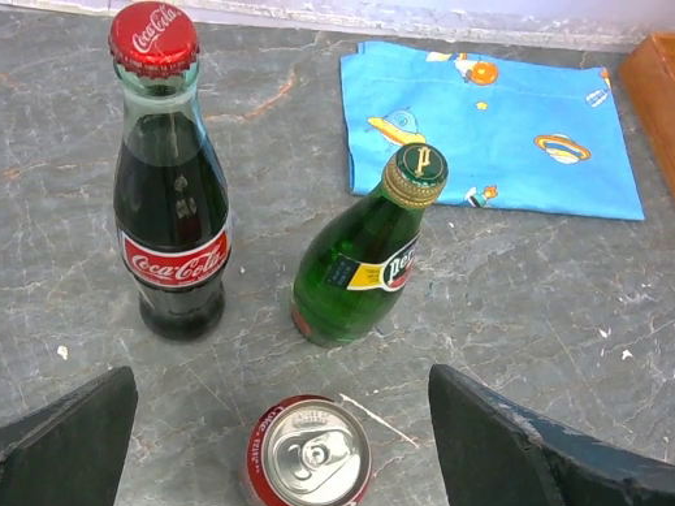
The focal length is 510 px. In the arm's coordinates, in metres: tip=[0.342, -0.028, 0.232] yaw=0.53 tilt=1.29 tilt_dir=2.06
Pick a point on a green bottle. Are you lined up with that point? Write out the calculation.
Green bottle: pixel (353, 272)
Where the gripper would land if lowered vertically: (250, 440)
Offset right in the image: about 0.054 m
Offset up in the image: about 0.091 m
Image right, in the arm's axes = (cos(yaw), sin(yaw)) = (cos(0.53), sin(0.53)) = (0.863, 0.506)
Image up, in the arm's axes = (-sin(yaw), cos(yaw)) = (-0.506, 0.863)
Move = offset right * image right + offset up * image up = 0.054 * (0.863, 0.506) + 0.091 * (-0.506, 0.863) = (0.001, 0.106) m
New position = tip + move = (0.342, -0.028) + (0.001, 0.106) = (0.343, 0.078) m
Distance to move = sqrt(0.001^2 + 0.106^2) = 0.106 m
Lined up (within 0.02 m)? 0.106 >= 0.02, so no
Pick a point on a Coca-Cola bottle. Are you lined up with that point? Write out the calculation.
Coca-Cola bottle: pixel (171, 191)
Where the gripper would land if lowered vertically: (250, 440)
Offset right in the image: about -0.041 m
Offset up in the image: about 0.087 m
Image right, in the arm's axes = (cos(yaw), sin(yaw)) = (cos(0.53), sin(0.53)) = (0.863, 0.506)
Image up, in the arm's axes = (-sin(yaw), cos(yaw)) = (-0.506, 0.863)
Move = offset right * image right + offset up * image up = -0.041 * (0.863, 0.506) + 0.087 * (-0.506, 0.863) = (-0.079, 0.054) m
New position = tip + move = (0.342, -0.028) + (-0.079, 0.054) = (0.263, 0.026) m
Distance to move = sqrt((-0.079)^2 + 0.054^2) = 0.096 m
Lined up (within 0.02 m)? 0.096 >= 0.02, so no
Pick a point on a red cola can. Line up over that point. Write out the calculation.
Red cola can: pixel (310, 454)
Where the gripper would land if lowered vertically: (250, 440)
Offset right in the image: about 0.028 m
Offset up in the image: about -0.008 m
Image right, in the arm's axes = (cos(yaw), sin(yaw)) = (cos(0.53), sin(0.53)) = (0.863, 0.506)
Image up, in the arm's axes = (-sin(yaw), cos(yaw)) = (-0.506, 0.863)
Move = offset right * image right + offset up * image up = 0.028 * (0.863, 0.506) + (-0.008) * (-0.506, 0.863) = (0.028, 0.007) m
New position = tip + move = (0.342, -0.028) + (0.028, 0.007) = (0.370, -0.021) m
Distance to move = sqrt(0.028^2 + 0.007^2) = 0.029 m
Lined up before the move (within 0.02 m)? 0.029 >= 0.02, so no
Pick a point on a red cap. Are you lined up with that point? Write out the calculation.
Red cap: pixel (154, 39)
Where the gripper would land if lowered vertically: (250, 440)
Offset right in the image: about -0.043 m
Offset up in the image: about 0.096 m
Image right, in the arm's axes = (cos(yaw), sin(yaw)) = (cos(0.53), sin(0.53)) = (0.863, 0.506)
Image up, in the arm's axes = (-sin(yaw), cos(yaw)) = (-0.506, 0.863)
Move = offset right * image right + offset up * image up = -0.043 * (0.863, 0.506) + 0.096 * (-0.506, 0.863) = (-0.086, 0.061) m
New position = tip + move = (0.342, -0.028) + (-0.086, 0.061) = (0.256, 0.033) m
Distance to move = sqrt((-0.086)^2 + 0.061^2) = 0.105 m
Lined up (within 0.02 m)? 0.105 >= 0.02, so no
